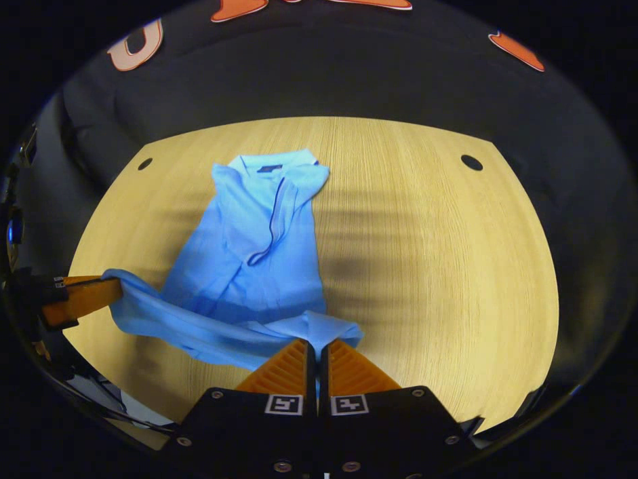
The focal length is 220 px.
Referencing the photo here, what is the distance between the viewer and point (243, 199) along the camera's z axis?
0.303 metres

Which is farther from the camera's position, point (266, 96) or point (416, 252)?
point (266, 96)

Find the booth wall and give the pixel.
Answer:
(320, 76)

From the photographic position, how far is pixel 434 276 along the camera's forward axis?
9.45 inches

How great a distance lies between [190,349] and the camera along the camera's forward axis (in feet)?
0.605

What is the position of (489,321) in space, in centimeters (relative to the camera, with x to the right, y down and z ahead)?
(22.1, 11.8, 19.6)

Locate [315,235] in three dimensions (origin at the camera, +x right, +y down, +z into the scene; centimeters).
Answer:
(-0.4, -0.7, 28.4)

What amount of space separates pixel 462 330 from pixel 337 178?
31.0 cm

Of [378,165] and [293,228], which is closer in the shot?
[293,228]

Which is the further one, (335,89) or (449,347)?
(335,89)

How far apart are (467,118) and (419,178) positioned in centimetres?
31.1

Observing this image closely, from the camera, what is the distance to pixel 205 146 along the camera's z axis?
44.2 centimetres

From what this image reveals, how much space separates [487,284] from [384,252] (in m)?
0.159

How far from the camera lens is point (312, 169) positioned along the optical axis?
321mm

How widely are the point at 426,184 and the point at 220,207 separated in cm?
33.7

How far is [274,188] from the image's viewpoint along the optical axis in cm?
31.4

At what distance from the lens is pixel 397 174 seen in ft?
1.121

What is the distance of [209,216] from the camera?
0.988 ft
